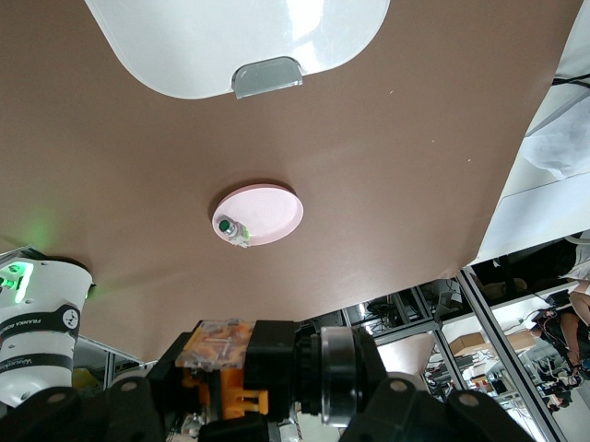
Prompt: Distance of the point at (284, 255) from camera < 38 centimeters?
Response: No.

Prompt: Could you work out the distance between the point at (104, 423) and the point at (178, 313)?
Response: 95.2 centimeters.

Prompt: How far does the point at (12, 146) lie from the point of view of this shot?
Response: 48.8 centimeters.

